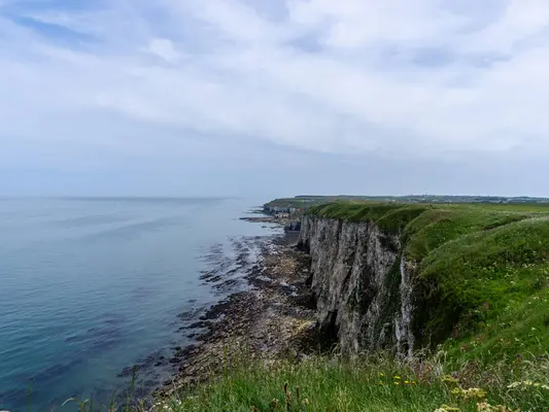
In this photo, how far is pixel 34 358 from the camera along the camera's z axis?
132ft

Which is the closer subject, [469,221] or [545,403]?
[545,403]

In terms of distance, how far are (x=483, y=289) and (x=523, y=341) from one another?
5.47m

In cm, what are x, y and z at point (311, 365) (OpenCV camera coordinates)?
(88, 374, 865)

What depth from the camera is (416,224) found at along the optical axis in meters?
32.6

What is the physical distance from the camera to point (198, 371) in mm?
35935

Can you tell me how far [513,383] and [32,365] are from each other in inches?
1799

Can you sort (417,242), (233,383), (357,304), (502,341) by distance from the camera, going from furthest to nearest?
(357,304) > (417,242) > (502,341) > (233,383)

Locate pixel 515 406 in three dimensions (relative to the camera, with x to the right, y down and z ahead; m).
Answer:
(4.01, 3.34, 6.04)

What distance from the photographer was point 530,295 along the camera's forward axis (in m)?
15.5

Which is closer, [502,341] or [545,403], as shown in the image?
[545,403]

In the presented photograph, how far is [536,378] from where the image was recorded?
21.9 feet

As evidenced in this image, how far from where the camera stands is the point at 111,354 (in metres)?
41.9

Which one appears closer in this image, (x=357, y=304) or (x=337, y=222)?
(x=357, y=304)

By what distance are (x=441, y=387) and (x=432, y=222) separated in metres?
25.6

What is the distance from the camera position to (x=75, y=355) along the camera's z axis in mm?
41232

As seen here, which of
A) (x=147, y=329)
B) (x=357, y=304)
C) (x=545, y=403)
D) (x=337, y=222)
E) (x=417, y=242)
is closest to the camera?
(x=545, y=403)

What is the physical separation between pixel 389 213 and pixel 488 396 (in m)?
34.8

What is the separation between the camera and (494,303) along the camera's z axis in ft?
52.0

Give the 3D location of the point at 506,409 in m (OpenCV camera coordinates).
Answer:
(3.58, 3.14, 5.61)

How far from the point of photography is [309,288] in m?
68.1

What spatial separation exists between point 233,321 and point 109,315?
18472 millimetres

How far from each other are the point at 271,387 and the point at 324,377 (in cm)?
139
